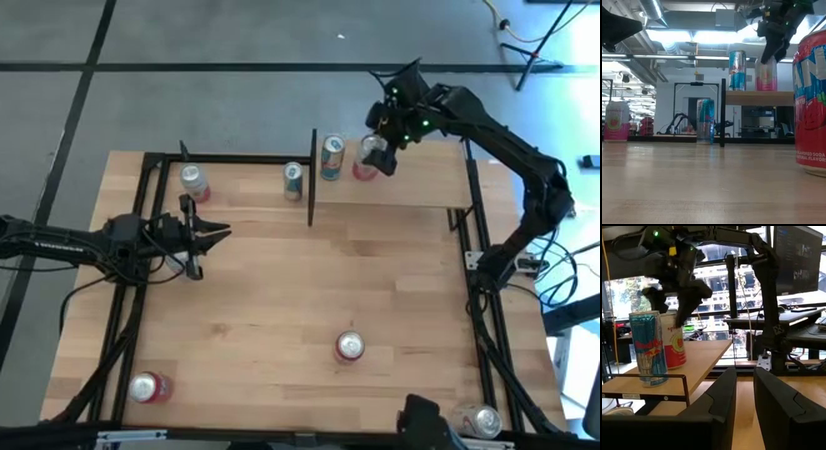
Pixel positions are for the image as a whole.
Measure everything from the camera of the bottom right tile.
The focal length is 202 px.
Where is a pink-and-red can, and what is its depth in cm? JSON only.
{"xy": [675, 341], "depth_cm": 43.4}
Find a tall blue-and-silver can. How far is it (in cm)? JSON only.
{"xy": [650, 347], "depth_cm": 35.2}
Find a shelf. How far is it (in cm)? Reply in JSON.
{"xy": [707, 353], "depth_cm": 55.9}
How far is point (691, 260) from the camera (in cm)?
47.2
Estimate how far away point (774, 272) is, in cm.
62.4
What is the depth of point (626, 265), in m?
3.34
